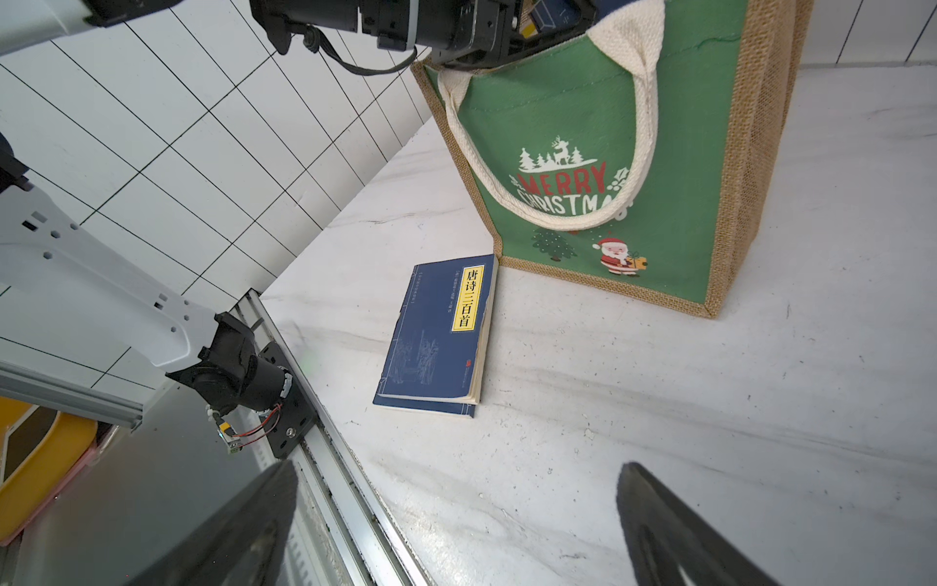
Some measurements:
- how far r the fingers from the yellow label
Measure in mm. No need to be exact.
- Distance from the fingertips to the yellow label: 322 mm.
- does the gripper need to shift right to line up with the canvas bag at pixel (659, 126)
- yes
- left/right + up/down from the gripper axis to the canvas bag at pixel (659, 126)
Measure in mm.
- To line the gripper up with the canvas bag at pixel (659, 126) in its own frame, it should move 133 mm right and 83 mm up.
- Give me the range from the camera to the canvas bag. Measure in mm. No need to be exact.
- The distance from the camera to the canvas bag is 217 mm.
